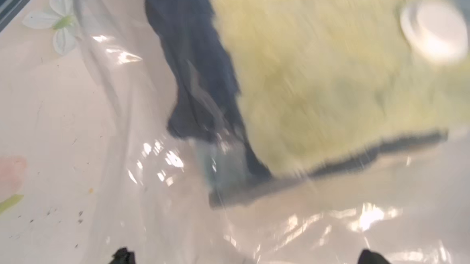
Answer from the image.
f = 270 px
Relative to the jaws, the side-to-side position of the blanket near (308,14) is 4.1cm right.
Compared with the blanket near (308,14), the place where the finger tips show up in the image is lower.
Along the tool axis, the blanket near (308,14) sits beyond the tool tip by 12.3cm.
